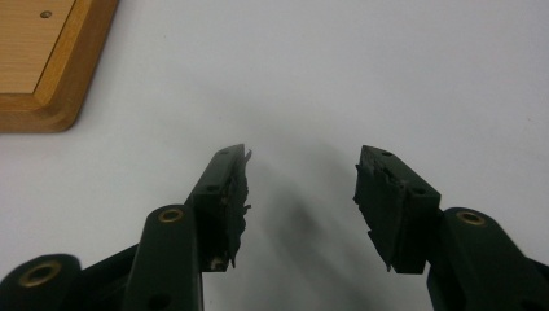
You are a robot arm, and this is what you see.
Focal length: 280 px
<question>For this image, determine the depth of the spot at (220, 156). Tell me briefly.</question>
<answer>The depth is 0.091 metres.</answer>
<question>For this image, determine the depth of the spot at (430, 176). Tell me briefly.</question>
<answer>The depth is 0.144 metres.</answer>
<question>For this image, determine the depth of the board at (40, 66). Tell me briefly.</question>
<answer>The depth is 0.133 metres.</answer>
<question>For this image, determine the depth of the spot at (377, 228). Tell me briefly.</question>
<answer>The depth is 0.084 metres.</answer>
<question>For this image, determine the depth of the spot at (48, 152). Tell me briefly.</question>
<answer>The depth is 0.136 metres.</answer>
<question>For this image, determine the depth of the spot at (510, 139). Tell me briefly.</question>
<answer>The depth is 0.158 metres.</answer>
